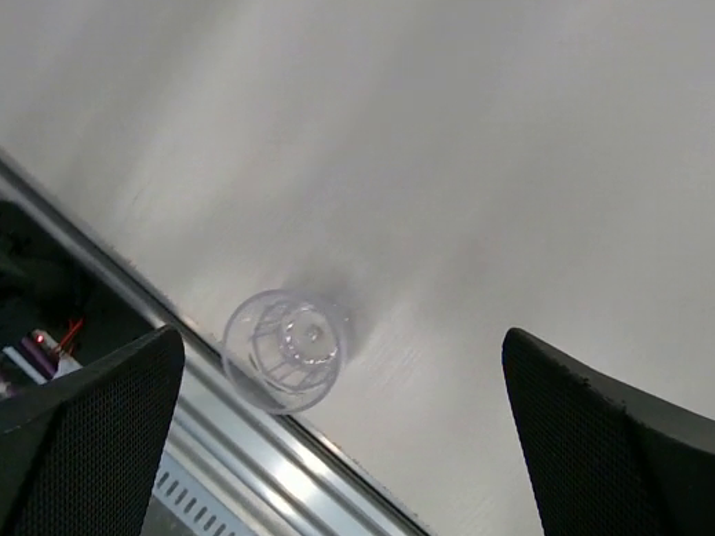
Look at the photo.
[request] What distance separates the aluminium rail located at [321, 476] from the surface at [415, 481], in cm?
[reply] 7.7 cm
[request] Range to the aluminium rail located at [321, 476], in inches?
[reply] 17.4 in
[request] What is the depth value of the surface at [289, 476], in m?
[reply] 0.446 m
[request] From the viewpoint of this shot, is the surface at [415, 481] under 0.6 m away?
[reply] Yes
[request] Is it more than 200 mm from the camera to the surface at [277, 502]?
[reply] Yes
